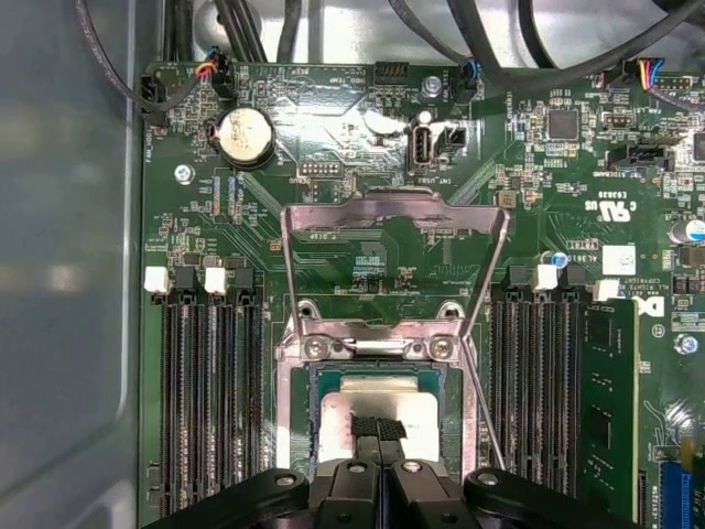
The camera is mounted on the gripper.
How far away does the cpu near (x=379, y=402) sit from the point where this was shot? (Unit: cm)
16.1 cm
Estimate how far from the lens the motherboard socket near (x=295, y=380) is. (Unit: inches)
6.5 in
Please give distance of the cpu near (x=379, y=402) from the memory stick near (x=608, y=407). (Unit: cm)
7.9 cm
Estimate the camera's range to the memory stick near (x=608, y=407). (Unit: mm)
149 mm
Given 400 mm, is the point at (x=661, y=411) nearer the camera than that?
yes
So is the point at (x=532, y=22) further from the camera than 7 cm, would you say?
yes
